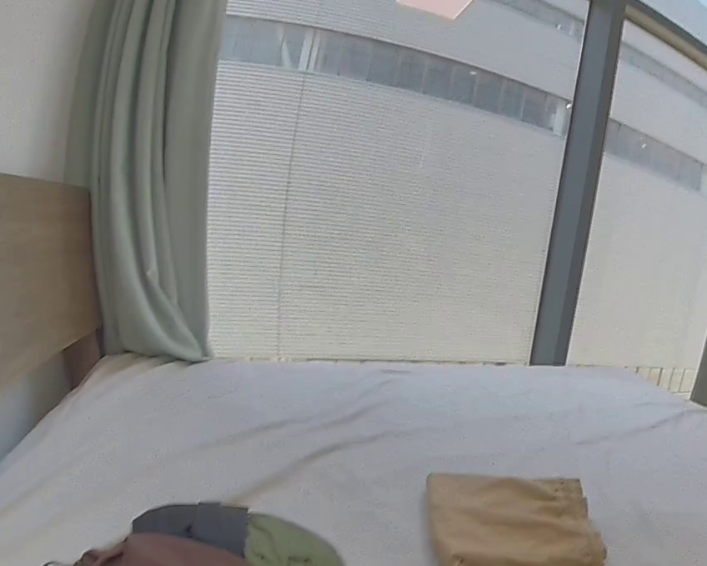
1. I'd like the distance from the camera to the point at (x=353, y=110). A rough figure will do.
1.5 m.
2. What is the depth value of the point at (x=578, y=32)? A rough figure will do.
1.6 m.
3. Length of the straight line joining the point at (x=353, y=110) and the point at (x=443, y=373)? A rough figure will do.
0.9 m.
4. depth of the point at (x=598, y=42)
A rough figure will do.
1.5 m.
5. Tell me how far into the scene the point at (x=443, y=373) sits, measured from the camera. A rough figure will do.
1.3 m.
